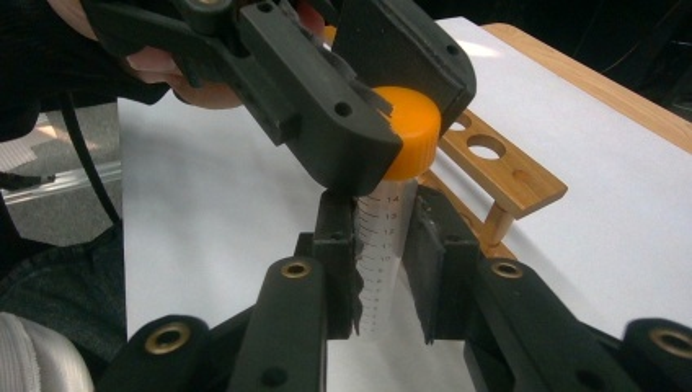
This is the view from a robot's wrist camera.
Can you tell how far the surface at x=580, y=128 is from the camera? 368 mm
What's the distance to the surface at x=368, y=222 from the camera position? 83 mm
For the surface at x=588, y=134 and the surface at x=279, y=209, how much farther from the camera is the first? 76 mm
